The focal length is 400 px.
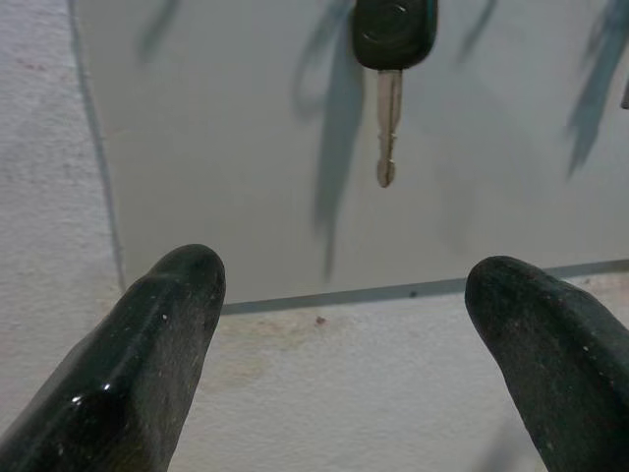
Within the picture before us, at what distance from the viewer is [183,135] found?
0.158 meters

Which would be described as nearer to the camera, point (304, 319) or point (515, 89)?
point (515, 89)

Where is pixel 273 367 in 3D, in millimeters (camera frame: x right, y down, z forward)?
(-25, 73, 219)

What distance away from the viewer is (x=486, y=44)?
0.166 metres

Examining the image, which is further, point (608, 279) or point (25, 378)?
point (608, 279)

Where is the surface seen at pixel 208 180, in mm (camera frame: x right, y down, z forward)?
(-46, -22, 168)

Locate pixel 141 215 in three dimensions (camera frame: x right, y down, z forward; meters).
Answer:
(-0.076, -0.007, 0.169)

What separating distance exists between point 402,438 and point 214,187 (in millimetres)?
209

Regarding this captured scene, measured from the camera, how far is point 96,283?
7.04 inches

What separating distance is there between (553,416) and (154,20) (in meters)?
0.163

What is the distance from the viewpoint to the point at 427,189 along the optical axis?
7.42 inches

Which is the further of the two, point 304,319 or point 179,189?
point 304,319

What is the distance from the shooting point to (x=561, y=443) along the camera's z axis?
0.068 meters

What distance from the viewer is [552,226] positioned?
213mm

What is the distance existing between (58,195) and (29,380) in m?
0.099

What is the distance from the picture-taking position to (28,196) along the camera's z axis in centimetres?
15.9

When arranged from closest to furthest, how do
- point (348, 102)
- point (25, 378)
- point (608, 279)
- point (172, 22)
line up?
point (172, 22) < point (348, 102) < point (25, 378) < point (608, 279)

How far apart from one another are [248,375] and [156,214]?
102 millimetres

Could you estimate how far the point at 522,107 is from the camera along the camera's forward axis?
0.181 meters

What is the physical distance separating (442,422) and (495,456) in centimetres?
6.8

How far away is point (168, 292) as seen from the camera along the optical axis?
0.074 metres

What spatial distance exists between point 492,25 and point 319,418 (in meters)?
0.224

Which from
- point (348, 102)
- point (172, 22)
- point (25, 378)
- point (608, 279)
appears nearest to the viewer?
point (172, 22)
